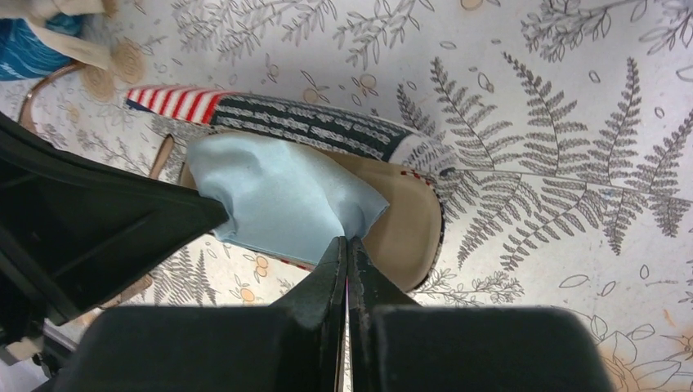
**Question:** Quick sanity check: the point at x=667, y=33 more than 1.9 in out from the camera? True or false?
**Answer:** True

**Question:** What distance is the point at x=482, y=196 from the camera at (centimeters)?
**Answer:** I'd estimate 16.7 cm.

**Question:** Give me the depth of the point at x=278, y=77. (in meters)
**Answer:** Depth: 0.194 m.

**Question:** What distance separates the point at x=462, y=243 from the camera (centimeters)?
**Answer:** It's 17.8 cm away.

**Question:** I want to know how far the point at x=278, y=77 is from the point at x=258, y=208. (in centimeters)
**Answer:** About 7.3 cm, straight-line.

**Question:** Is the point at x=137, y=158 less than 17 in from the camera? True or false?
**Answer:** True

